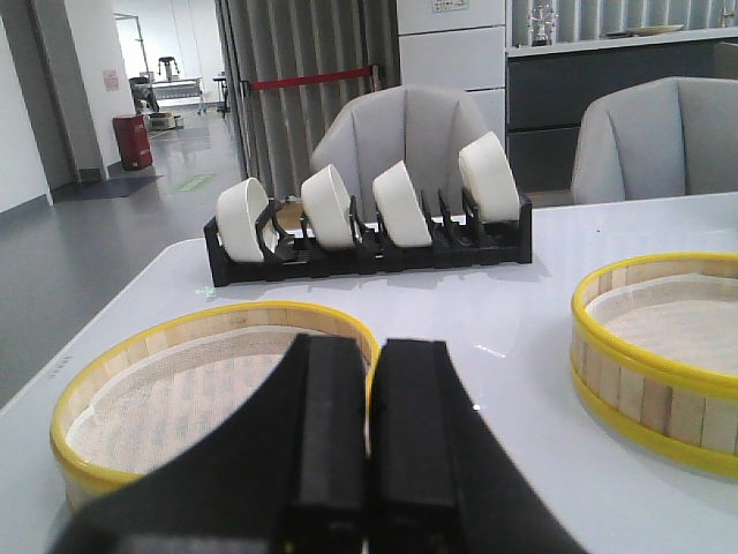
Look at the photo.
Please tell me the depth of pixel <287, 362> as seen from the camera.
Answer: Approx. 0.104 metres.
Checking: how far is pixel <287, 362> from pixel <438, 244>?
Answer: Approx. 0.626 metres.
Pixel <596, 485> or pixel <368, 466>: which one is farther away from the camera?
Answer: Pixel <596, 485>.
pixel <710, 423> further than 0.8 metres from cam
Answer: No.
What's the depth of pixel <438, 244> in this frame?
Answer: Approx. 0.721 metres.
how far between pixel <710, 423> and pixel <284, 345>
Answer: Approx. 0.319 metres.
